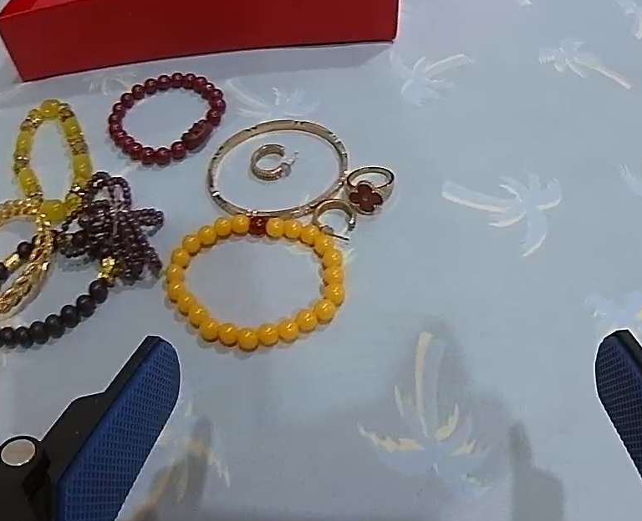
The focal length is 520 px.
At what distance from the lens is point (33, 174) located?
9.22 inches

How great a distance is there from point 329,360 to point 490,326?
0.059m

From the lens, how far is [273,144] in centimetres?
23.6

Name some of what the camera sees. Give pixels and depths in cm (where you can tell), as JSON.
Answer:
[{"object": "purple bead strand", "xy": [119, 230]}, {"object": "thin metal bangle", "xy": [279, 166]}, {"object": "black bead bracelet", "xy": [51, 305]}, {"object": "empty red box", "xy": [209, 28], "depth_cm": 25.7}, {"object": "orange bead bracelet", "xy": [257, 285]}, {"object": "dark red bead bracelet", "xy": [169, 116]}]

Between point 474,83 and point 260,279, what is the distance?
149mm

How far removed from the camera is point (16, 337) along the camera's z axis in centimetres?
18.7

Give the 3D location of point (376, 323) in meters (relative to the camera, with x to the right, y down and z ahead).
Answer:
(0.020, 0.023, 0.185)

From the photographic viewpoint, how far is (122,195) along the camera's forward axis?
219mm

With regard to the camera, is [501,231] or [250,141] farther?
[250,141]

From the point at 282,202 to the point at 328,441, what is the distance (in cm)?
10.1

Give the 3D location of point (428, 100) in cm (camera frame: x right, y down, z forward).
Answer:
(5.2, -7.8, 24.2)

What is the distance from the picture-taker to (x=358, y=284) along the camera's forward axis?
0.194m

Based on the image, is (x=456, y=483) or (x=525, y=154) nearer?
(x=456, y=483)

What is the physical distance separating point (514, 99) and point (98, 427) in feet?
0.770

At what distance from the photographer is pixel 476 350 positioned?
0.176 m

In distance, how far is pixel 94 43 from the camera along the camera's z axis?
0.849 ft

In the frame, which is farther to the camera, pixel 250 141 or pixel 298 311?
pixel 250 141

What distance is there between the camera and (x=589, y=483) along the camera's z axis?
145 millimetres
